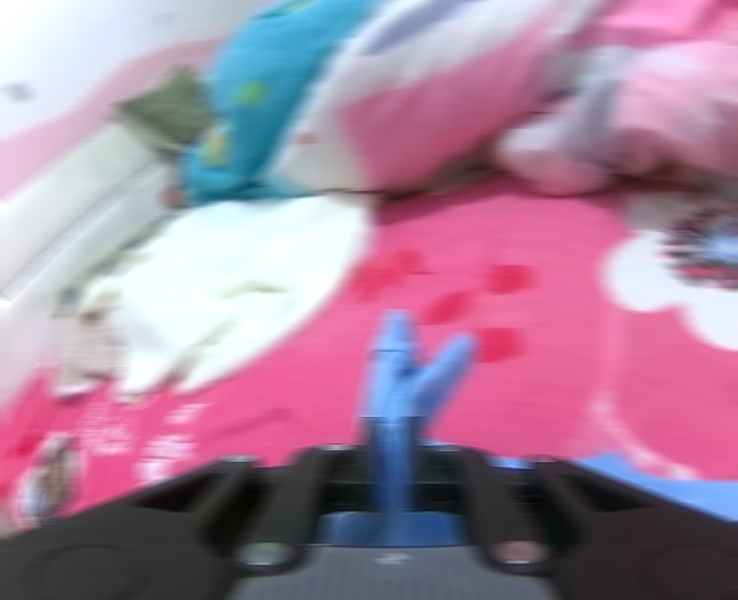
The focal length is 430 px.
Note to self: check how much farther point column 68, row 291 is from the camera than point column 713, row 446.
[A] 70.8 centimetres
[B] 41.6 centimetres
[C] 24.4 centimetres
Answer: A
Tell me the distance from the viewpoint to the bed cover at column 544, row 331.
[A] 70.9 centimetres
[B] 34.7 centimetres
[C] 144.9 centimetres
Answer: B
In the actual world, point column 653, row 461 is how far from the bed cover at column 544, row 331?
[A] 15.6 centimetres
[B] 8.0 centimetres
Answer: A
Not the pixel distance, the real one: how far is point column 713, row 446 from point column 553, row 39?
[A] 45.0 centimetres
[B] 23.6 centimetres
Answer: A
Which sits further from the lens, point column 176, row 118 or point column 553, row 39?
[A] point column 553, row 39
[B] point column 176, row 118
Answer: B
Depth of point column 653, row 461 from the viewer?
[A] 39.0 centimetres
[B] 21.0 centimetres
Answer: B
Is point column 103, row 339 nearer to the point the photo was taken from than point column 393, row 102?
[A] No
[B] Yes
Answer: A
